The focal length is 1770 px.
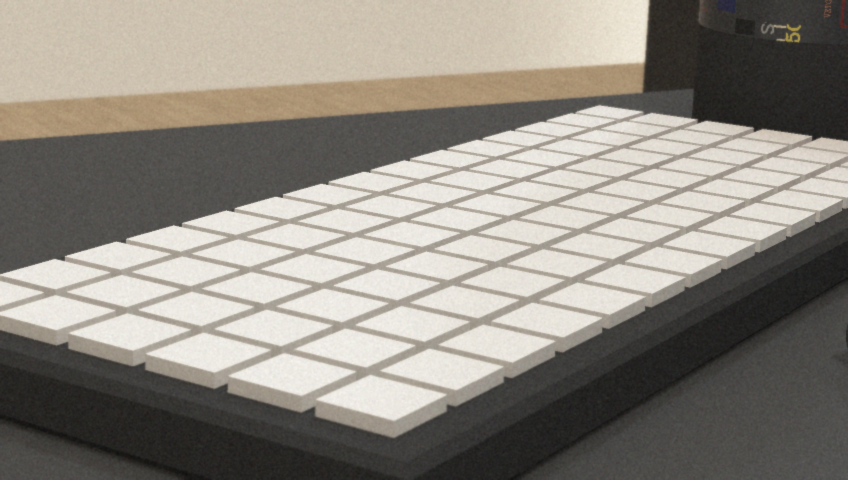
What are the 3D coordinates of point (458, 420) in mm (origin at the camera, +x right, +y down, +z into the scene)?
(6, 30, 298)

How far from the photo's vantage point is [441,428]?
294 millimetres

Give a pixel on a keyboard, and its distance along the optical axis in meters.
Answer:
[430,303], 0.354 meters

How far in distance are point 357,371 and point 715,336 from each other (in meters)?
0.094

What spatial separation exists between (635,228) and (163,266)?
0.115 m

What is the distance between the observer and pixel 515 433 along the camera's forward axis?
30.5cm

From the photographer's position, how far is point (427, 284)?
1.203 ft

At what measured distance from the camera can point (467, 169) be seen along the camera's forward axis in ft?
1.579

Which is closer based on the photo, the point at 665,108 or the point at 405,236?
the point at 405,236

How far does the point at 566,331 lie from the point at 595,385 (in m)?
0.015

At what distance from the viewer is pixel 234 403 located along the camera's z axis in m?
0.303

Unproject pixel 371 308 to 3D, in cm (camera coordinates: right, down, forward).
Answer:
(-1.0, 1.4, 34.9)

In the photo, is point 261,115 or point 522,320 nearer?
point 522,320

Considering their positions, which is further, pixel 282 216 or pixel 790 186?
pixel 790 186

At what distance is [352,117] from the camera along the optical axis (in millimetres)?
631

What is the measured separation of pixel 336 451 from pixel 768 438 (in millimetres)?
93

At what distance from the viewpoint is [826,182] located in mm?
475

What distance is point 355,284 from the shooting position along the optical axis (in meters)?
0.365
